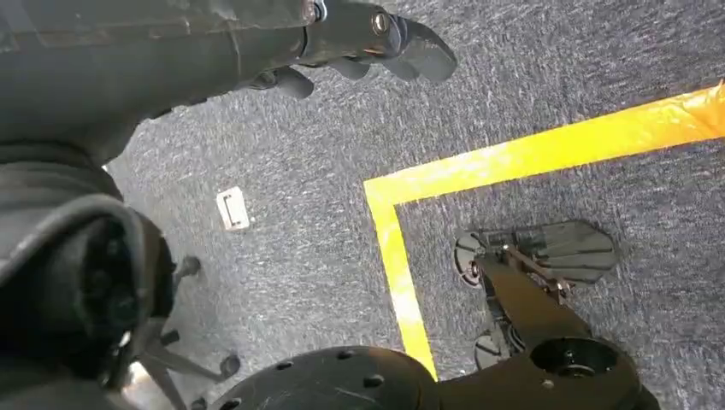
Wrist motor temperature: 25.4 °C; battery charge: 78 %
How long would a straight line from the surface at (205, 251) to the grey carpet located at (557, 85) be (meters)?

0.874 m

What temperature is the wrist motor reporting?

25.4 °C

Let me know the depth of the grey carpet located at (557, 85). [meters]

0.452 m

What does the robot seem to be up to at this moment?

It seems to be standing or moving about on an office-style floor, with no clear handling task under way.

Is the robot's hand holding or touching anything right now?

No, the dark hand at the top looks empty and isn't visibly touching anything.

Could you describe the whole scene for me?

The view looks down at a grey carpeted floor with bright yellow tape forming a corner. Dark robot parts, including an arm and hand, reach in from the left and top, and a black mechanical leg and foot are at the lower right. A small pale plate sits on the carpet, and what look like chair casters are at the lower left.

